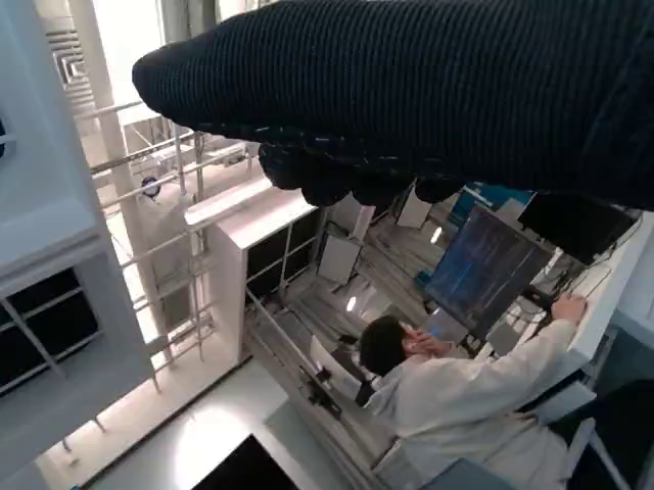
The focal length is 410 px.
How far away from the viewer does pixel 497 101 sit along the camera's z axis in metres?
0.058

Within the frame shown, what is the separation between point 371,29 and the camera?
64 millimetres

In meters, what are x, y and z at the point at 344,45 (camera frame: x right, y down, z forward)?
(0.003, -0.031, 0.065)

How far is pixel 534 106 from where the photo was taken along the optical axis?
0.056 metres

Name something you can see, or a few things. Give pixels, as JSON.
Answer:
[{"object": "white coat", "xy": [460, 392]}]

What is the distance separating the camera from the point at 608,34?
49 millimetres

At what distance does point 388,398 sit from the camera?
1.206 meters

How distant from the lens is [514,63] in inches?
2.20

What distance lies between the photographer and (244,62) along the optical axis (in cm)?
7.4

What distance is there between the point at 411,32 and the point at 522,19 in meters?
0.015

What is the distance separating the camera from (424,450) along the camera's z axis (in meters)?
1.099

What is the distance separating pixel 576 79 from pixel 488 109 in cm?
1.1

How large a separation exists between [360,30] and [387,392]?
1.243 meters

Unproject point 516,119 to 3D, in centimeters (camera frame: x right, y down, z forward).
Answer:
(2.7, -1.7, 5.7)
